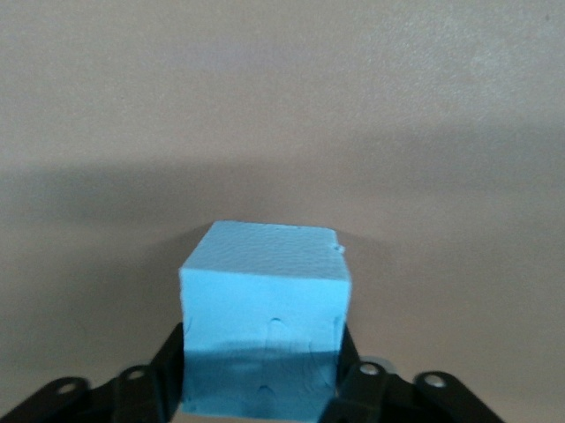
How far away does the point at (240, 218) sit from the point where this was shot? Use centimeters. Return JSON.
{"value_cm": 16.7}
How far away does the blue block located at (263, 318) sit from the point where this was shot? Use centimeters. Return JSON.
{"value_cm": 12.0}
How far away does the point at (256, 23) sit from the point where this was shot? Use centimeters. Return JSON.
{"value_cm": 14.5}
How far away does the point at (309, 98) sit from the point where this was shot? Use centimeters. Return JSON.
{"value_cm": 15.2}
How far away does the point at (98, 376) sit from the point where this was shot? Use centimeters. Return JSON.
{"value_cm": 19.3}
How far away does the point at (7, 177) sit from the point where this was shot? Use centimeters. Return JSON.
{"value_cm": 16.4}
